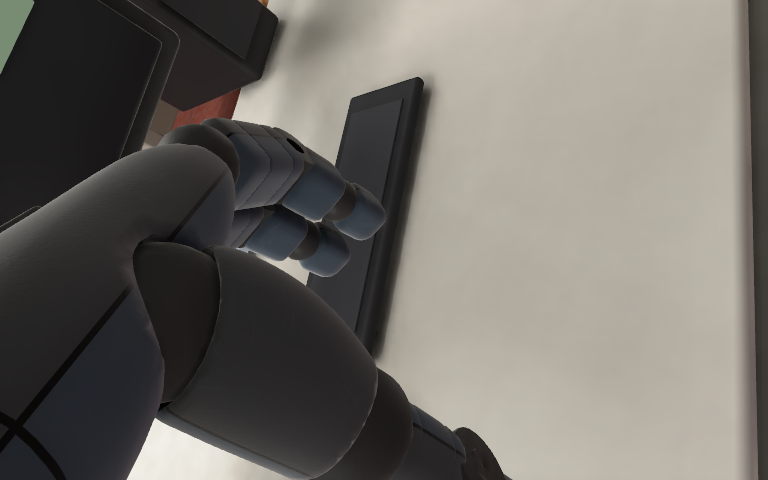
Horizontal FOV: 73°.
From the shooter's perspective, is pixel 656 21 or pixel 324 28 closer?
pixel 656 21

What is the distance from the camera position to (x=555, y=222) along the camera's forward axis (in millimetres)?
588

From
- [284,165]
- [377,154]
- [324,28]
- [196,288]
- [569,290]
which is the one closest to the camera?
[196,288]

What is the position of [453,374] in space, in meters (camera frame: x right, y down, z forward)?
(0.081, 0.157, 0.603)

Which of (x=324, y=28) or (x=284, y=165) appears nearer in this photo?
(x=284, y=165)

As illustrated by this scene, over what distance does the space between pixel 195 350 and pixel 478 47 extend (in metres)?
0.778

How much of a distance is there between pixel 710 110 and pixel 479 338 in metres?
0.337

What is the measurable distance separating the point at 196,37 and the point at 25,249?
1143 millimetres

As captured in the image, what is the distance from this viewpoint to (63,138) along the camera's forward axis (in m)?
0.754

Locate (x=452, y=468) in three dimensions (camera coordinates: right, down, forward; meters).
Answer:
(0.013, 0.043, 0.097)

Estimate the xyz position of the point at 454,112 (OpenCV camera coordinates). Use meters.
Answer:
(0.102, -0.185, 0.752)

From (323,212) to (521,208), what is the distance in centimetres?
49.5

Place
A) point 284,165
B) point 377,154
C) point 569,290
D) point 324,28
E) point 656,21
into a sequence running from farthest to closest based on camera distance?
point 324,28 > point 377,154 > point 656,21 > point 569,290 > point 284,165

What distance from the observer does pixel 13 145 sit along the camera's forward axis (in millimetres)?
707

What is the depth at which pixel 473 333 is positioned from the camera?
605mm

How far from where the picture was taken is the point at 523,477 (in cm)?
51.3

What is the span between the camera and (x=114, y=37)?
2.676ft

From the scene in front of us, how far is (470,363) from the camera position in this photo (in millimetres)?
594

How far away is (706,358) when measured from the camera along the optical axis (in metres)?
0.450

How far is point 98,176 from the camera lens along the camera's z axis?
83 millimetres

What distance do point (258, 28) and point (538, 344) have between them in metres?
0.968

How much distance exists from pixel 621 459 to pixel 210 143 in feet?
1.593

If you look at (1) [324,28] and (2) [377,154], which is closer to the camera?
(2) [377,154]
